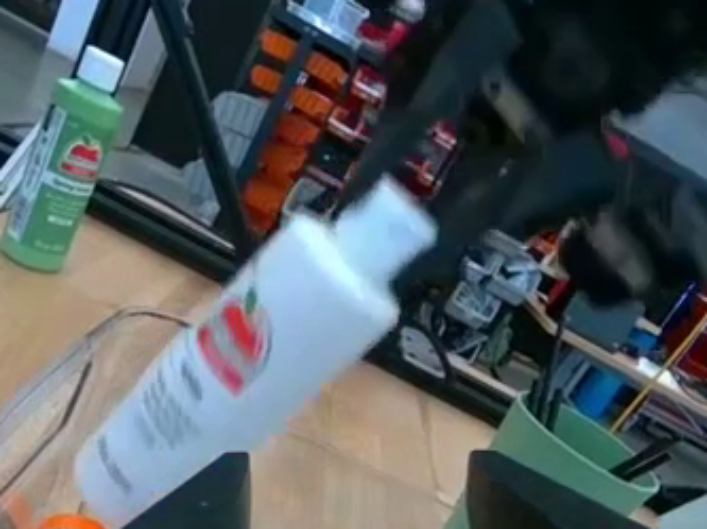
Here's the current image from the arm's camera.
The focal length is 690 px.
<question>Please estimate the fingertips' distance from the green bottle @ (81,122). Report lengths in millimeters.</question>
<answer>433 millimeters</answer>
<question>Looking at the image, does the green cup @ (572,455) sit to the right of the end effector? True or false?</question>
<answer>true</answer>
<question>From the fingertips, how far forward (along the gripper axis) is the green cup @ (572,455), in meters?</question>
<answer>0.208 meters</answer>
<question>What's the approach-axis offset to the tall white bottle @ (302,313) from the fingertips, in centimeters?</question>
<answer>10.8 centimeters</answer>
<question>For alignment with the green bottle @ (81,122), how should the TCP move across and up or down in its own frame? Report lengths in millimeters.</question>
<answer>155 millimeters left; 44 millimeters up</answer>
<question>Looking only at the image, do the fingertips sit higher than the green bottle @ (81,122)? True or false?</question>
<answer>false</answer>
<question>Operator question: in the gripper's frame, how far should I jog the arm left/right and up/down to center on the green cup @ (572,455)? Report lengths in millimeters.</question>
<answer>128 millimeters right; 108 millimeters down</answer>
